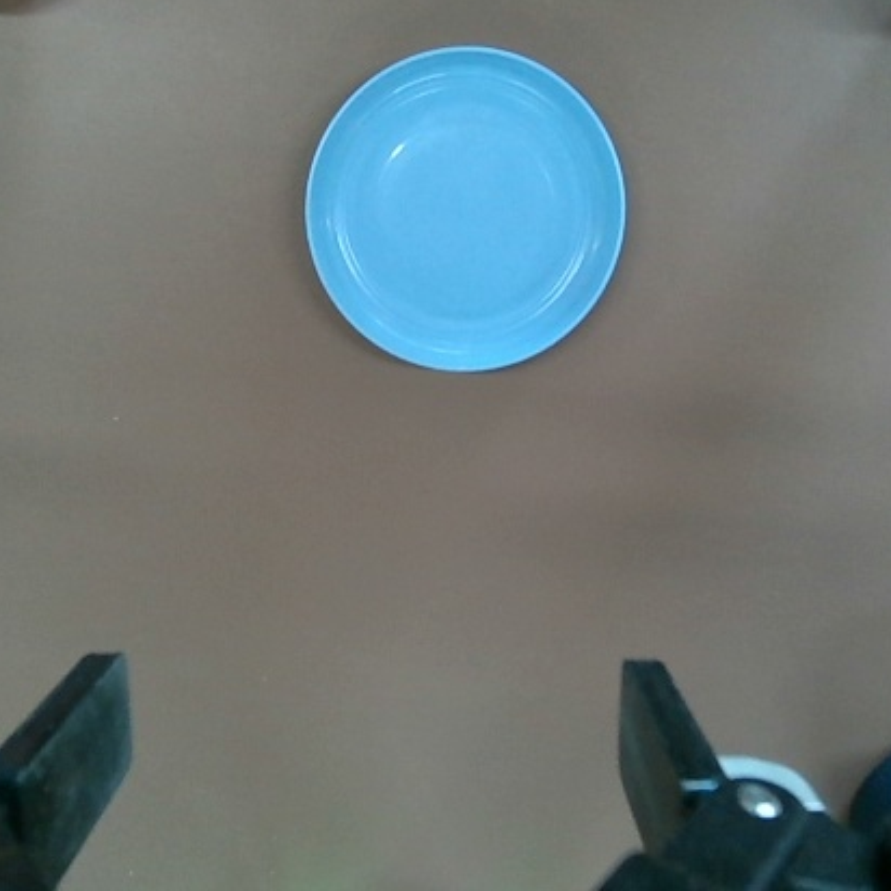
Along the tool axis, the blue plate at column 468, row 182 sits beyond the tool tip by 0.391 m.
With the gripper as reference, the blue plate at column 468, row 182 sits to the right.
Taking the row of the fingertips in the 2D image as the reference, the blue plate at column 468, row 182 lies above it.
